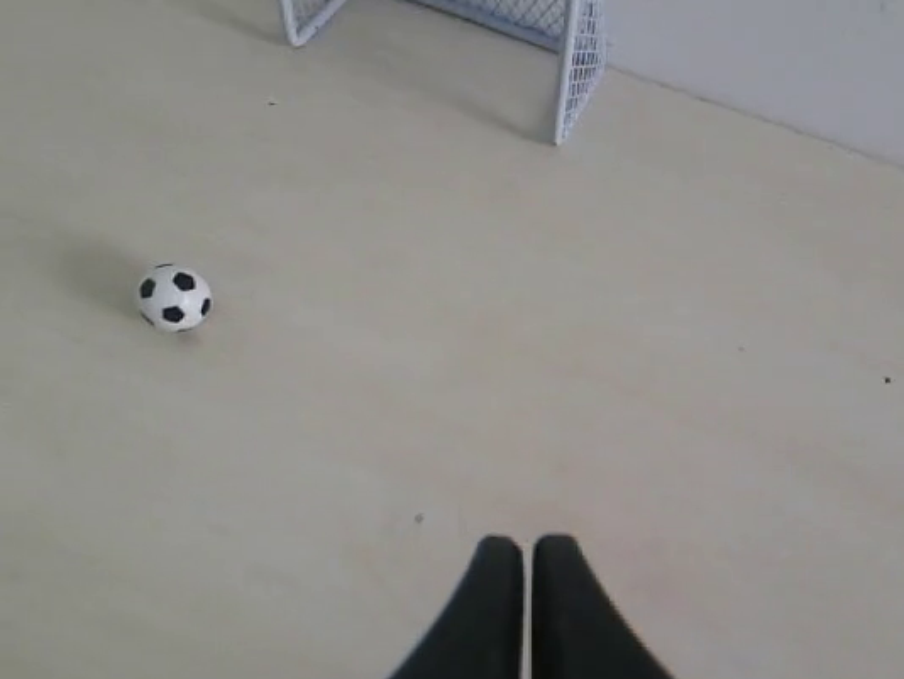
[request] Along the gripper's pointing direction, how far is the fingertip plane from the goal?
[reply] about 436 millimeters
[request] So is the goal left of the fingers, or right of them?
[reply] right
